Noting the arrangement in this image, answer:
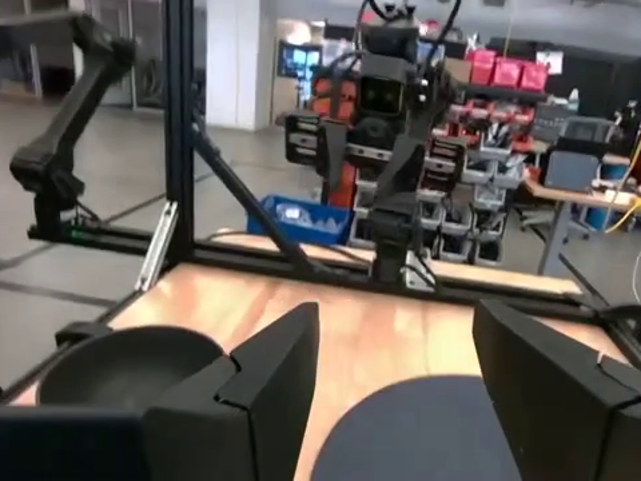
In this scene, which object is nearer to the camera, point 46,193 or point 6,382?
point 6,382

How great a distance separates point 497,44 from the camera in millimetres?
4557

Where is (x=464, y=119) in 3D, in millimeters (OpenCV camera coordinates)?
(720, -604, 2109)

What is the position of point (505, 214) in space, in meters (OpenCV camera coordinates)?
(0.956, -0.134, 2.161)

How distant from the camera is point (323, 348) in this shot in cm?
56.0

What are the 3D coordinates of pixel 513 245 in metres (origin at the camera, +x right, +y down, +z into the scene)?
(1.524, 0.038, 3.296)

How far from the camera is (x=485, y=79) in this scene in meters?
2.024

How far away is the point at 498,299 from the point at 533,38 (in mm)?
4797

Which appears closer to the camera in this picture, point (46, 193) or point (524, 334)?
point (524, 334)

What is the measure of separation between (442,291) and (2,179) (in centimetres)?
400.7

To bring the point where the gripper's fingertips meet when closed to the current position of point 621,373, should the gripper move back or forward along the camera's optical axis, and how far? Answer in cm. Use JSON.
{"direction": "back", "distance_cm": 4.5}

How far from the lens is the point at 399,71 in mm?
397

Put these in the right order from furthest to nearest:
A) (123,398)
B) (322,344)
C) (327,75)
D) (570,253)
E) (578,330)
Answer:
1. (570,253)
2. (327,75)
3. (578,330)
4. (322,344)
5. (123,398)

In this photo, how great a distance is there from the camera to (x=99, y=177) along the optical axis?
12.626 ft

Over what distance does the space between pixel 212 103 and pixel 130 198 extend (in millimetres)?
2306

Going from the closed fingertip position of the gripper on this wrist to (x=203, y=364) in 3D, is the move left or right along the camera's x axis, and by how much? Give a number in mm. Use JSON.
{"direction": "left", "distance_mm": 133}

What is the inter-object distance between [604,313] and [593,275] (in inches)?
110.11

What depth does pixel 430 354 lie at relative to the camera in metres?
0.565

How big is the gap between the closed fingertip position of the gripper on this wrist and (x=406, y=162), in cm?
31.8

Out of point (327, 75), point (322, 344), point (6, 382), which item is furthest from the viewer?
point (327, 75)

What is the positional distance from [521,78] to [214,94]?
4068 mm

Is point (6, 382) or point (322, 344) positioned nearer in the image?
point (6, 382)

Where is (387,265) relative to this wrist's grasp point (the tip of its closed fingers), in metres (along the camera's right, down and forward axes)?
(0.094, 0.022, 0.602)

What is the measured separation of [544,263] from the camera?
8.533ft

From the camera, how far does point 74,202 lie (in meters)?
0.769

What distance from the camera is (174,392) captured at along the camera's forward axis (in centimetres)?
6.3

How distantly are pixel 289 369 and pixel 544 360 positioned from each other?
44 millimetres
